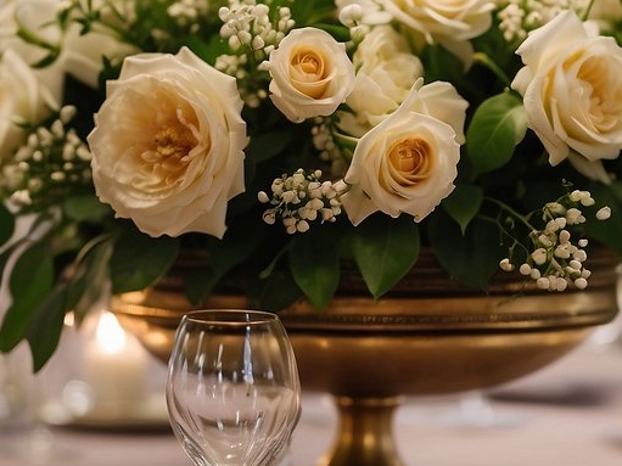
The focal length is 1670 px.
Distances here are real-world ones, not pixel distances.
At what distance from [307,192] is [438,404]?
1.10m

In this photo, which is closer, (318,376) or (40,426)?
(318,376)

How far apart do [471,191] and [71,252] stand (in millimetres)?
458

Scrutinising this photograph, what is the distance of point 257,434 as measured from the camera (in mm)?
1351

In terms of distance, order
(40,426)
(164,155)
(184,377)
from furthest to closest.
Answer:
(40,426) > (164,155) > (184,377)

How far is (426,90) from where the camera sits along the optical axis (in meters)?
1.55

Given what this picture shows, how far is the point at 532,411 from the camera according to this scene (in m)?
2.57

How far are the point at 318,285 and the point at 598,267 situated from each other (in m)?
0.33

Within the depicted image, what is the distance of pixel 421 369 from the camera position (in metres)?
1.68

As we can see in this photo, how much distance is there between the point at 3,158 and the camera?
70.1 inches

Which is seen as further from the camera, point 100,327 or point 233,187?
point 100,327

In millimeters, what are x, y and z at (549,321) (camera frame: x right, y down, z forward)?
(243, 90, 1684)

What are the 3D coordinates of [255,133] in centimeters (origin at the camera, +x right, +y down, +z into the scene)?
(-6, -10, 167)

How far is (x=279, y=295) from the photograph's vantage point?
1.62 meters

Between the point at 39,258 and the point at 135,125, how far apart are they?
0.83ft

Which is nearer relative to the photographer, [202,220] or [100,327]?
[202,220]

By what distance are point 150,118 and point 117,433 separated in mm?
885

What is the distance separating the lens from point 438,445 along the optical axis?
89.1 inches

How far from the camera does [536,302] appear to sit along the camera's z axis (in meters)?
1.67

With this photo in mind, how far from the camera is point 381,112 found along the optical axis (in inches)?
62.6

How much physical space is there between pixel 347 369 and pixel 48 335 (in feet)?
1.02

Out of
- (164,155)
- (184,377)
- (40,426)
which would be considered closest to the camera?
(184,377)

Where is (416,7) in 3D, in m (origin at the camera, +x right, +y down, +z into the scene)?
(0.10, -0.22, 1.62)
